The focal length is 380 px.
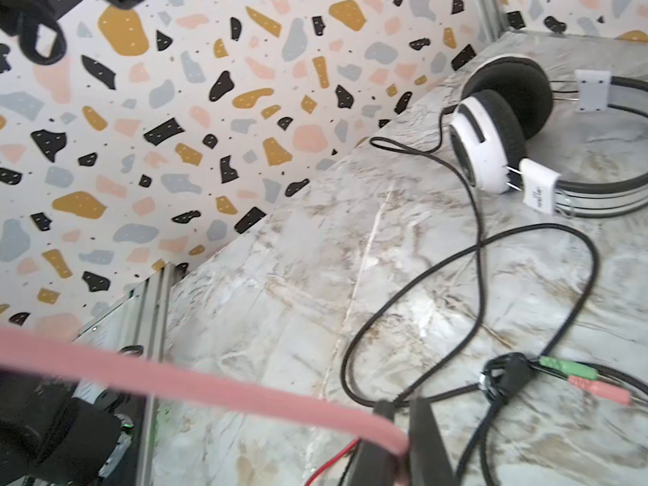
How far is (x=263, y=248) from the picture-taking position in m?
0.589

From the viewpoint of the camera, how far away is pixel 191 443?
1.381 ft

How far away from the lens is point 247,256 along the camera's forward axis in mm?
603

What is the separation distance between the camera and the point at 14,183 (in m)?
0.634

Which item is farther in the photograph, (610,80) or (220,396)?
(610,80)

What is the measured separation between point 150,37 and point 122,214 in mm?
262

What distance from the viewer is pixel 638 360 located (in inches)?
8.65

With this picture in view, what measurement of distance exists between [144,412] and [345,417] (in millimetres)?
447

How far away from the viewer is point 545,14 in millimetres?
542

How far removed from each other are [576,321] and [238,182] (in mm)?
575

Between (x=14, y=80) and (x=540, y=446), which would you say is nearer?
(x=540, y=446)

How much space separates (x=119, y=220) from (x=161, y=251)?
0.079 m

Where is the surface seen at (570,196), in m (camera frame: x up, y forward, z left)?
(0.035, 0.280, -0.204)

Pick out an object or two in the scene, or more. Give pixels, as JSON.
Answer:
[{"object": "pink cable", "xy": [132, 376]}]

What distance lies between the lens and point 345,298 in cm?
42.2

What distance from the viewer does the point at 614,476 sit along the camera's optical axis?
0.199 metres

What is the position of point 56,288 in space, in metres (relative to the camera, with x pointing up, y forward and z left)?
(-0.060, 0.718, 0.411)

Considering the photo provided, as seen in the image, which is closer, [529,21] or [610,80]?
[610,80]
